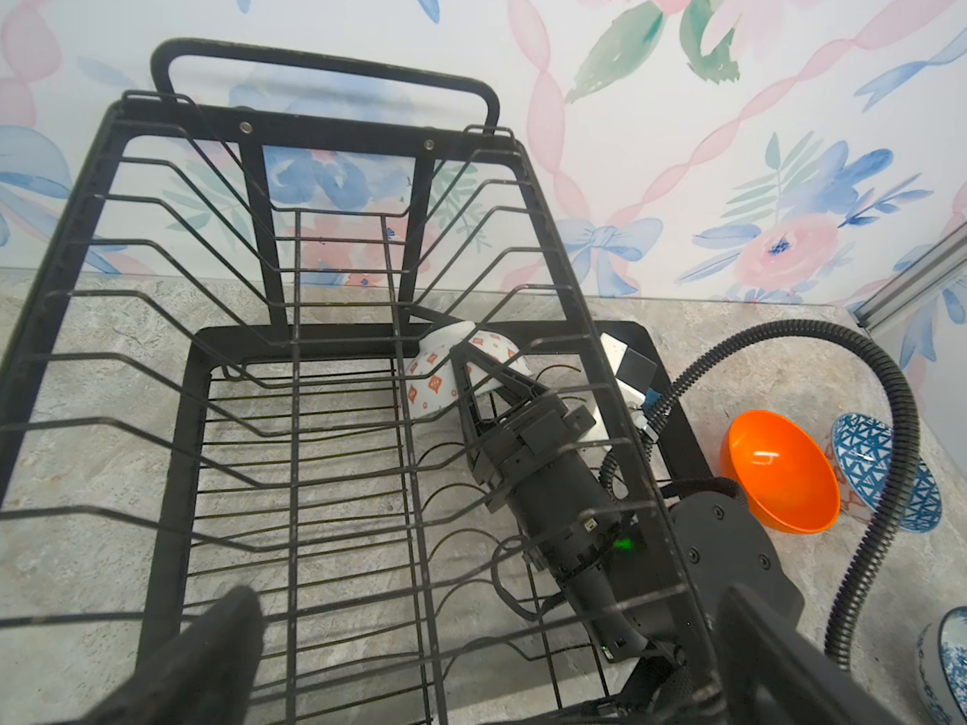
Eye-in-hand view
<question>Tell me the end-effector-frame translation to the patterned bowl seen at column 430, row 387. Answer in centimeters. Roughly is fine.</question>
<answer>It's 4 centimeters to the left, 9 centimeters down and 23 centimeters forward.</answer>
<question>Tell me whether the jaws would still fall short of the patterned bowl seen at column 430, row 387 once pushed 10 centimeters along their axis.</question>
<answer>Yep</answer>
